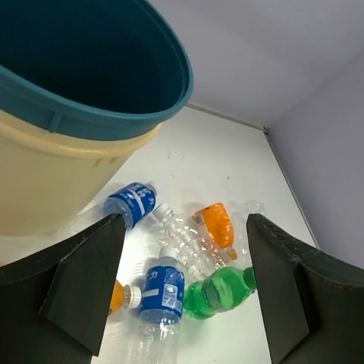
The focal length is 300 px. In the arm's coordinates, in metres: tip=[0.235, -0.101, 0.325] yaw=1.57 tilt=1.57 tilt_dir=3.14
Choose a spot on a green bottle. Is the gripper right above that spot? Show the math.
Green bottle: pixel (218, 289)
Where the gripper would land: (36, 338)
Gap right in the picture ≈ 0.214 m
Gap up in the picture ≈ 0.076 m
Picture right, in the arm's axes = (cos(yaw), sin(yaw)) = (cos(1.57), sin(1.57)) = (0.001, 1.000)
Picture up, in the arm's axes = (-sin(yaw), cos(yaw)) = (-1.000, 0.001)
Move = gap right * picture right + gap up * picture up = 0.214 * (0.001, 1.000) + 0.076 * (-1.000, 0.001) = (-0.076, 0.214) m
New position = tip + move = (0.235, -0.101) + (-0.076, 0.214) = (0.159, 0.113) m
Length of the move = sqrt((-0.076)^2 + 0.214^2) = 0.227 m
Lined up (within 0.02 m)? 0.227 >= 0.02, so no
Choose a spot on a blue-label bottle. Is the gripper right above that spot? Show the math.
Blue-label bottle: pixel (162, 292)
Where the gripper would land: (36, 338)
Gap right in the picture ≈ 0.139 m
Gap up in the picture ≈ 0.067 m
Picture right, in the arm's axes = (cos(yaw), sin(yaw)) = (cos(1.57), sin(1.57)) = (0.001, 1.000)
Picture up, in the arm's axes = (-sin(yaw), cos(yaw)) = (-1.000, 0.001)
Move = gap right * picture right + gap up * picture up = 0.139 * (0.001, 1.000) + 0.067 * (-1.000, 0.001) = (-0.067, 0.139) m
New position = tip + move = (0.235, -0.101) + (-0.067, 0.139) = (0.168, 0.038) m
Length of the move = sqrt((-0.067)^2 + 0.139^2) = 0.154 m
Lined up (within 0.02 m)? 0.154 >= 0.02, so no
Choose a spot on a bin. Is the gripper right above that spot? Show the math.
Bin: pixel (43, 178)
Where the gripper would land: (36, 338)
Gap right in the picture ≈ -0.064 m (as if seen from straight overhead; perspective puts the point's pixel right of the landing spot)
Gap up in the picture ≈ 0.098 m
Picture right, in the arm's axes = (cos(yaw), sin(yaw)) = (cos(1.57), sin(1.57)) = (0.001, 1.000)
Picture up, in the arm's axes = (-sin(yaw), cos(yaw)) = (-1.000, 0.001)
Move = gap right * picture right + gap up * picture up = -0.064 * (0.001, 1.000) + 0.098 * (-1.000, 0.001) = (-0.098, -0.064) m
New position = tip + move = (0.235, -0.101) + (-0.098, -0.064) = (0.137, -0.165) m
Length of the move = sqrt((-0.098)^2 + (-0.064)^2) = 0.117 m
Lined up (within 0.02 m)? 0.117 >= 0.02, so no
